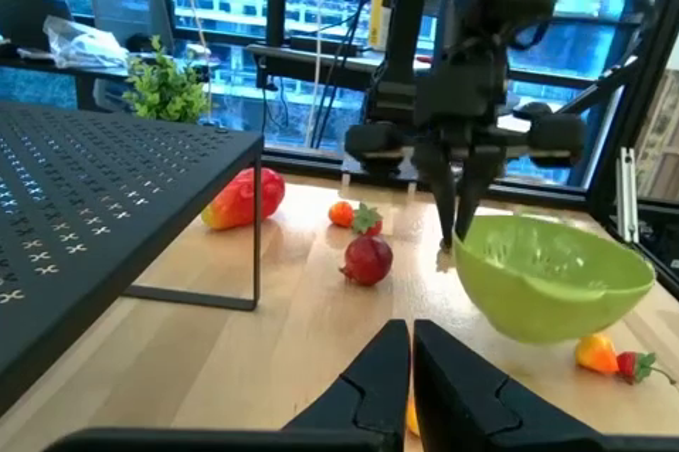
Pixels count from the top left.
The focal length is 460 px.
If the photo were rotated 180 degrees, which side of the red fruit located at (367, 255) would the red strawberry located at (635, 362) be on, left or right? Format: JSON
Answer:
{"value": "left"}
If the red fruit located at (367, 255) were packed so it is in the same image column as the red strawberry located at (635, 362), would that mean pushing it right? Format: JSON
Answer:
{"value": "yes"}
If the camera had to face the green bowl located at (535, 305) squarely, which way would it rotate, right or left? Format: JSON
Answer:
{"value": "right"}
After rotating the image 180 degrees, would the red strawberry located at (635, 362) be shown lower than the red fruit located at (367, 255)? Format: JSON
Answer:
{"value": "no"}
